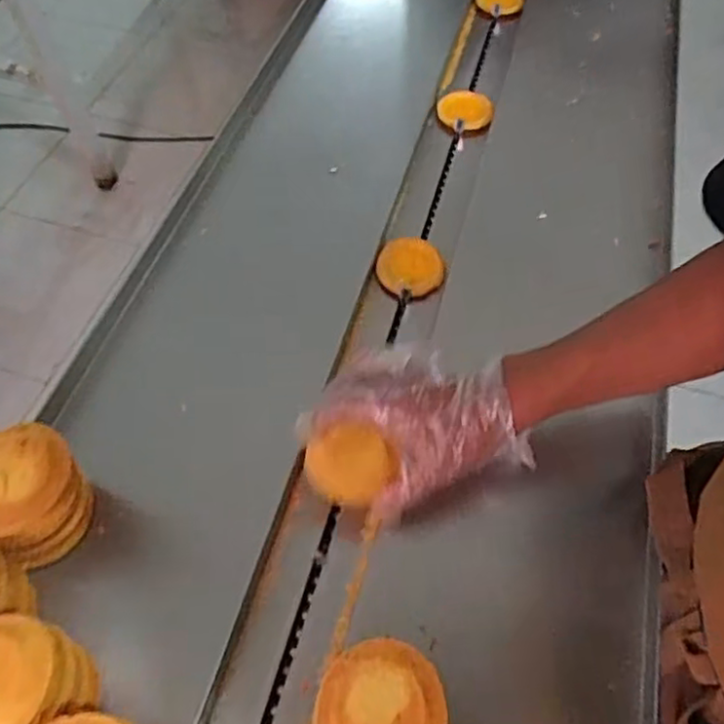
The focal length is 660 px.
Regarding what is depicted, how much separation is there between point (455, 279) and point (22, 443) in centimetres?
39.7

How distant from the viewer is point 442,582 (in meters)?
0.802

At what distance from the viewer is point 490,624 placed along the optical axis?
2.602 feet

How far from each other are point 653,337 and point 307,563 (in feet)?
1.058

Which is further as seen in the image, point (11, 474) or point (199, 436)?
point (199, 436)

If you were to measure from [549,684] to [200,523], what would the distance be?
43.8cm

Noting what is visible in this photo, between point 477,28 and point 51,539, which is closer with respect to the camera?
point 51,539

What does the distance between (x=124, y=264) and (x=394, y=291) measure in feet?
4.065

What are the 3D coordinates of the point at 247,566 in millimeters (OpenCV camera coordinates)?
(-135, 241, 854)

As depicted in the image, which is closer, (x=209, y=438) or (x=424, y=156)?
(x=424, y=156)

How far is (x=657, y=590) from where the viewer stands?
0.460m

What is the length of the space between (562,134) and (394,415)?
0.465 meters

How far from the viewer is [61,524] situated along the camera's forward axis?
494 millimetres

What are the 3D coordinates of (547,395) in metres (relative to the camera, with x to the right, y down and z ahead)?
(0.134, 0.022, 0.469)

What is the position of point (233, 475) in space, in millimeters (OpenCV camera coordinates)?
(-156, 134, 859)

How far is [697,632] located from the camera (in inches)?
16.39

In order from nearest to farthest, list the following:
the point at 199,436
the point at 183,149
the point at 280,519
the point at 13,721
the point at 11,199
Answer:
the point at 13,721 < the point at 280,519 < the point at 199,436 < the point at 11,199 < the point at 183,149

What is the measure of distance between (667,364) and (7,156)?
1.759m

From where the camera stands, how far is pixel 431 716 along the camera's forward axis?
0.405 metres

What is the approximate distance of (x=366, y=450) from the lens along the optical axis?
1.670 feet

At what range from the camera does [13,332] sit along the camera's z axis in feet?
5.160

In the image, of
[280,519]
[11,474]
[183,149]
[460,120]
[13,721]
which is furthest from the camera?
[183,149]

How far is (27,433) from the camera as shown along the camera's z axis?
18.89 inches
